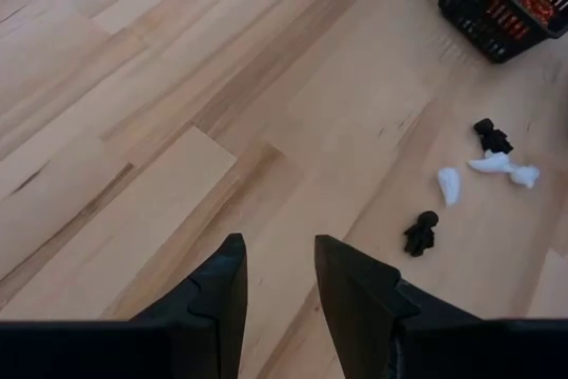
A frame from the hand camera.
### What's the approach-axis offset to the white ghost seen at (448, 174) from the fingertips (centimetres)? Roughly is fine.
16 centimetres

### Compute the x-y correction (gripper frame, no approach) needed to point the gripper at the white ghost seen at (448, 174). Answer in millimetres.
140 millimetres right, then 21 millimetres down

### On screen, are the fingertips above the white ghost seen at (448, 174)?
no

